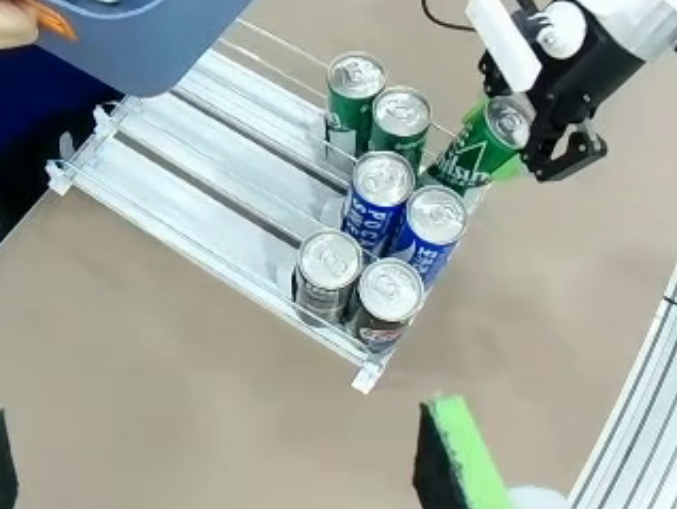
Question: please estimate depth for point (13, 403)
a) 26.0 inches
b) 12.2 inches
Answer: a

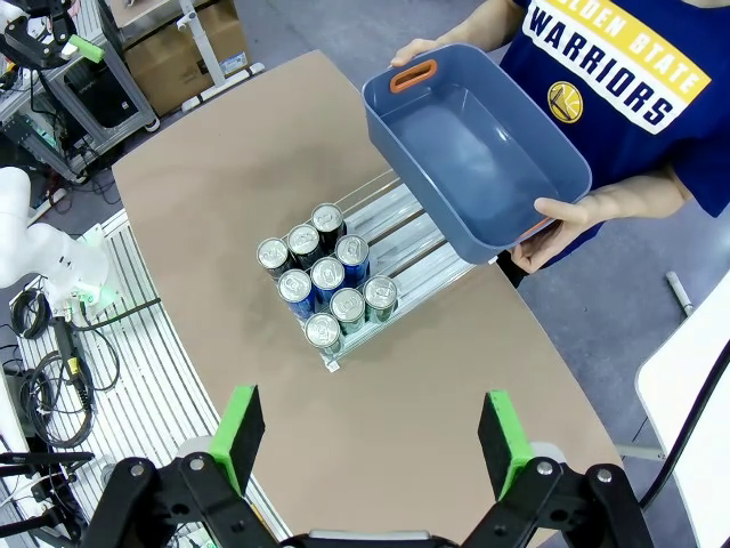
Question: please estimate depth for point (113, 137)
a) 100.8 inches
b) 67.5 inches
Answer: b

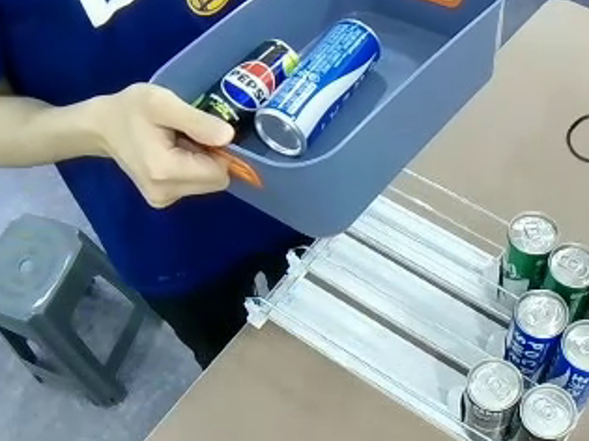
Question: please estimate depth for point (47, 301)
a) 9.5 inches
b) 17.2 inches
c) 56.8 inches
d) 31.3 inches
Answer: c

